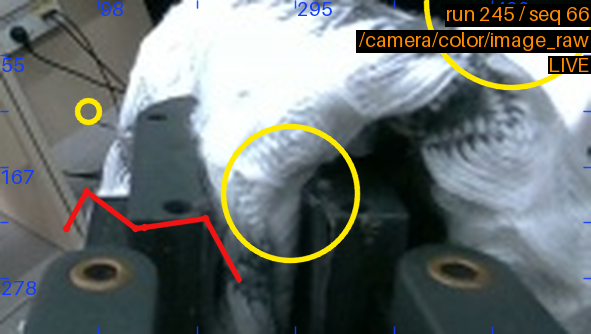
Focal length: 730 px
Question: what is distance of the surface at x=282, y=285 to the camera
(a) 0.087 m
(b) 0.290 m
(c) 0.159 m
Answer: (a)

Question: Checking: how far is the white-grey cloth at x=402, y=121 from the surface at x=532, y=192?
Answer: 0.016 m

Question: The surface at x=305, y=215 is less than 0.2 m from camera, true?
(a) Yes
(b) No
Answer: (a)

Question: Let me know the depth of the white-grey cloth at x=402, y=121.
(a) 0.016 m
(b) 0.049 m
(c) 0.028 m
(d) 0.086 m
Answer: (d)

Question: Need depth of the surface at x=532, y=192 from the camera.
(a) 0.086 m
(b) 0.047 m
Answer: (a)

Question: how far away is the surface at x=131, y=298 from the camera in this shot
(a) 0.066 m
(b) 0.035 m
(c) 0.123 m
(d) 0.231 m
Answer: (a)

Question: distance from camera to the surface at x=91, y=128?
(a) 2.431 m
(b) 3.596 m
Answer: (a)

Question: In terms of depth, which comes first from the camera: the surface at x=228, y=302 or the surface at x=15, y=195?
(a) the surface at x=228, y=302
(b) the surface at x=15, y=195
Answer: (a)

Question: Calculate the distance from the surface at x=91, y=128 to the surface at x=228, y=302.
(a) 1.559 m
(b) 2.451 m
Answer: (b)

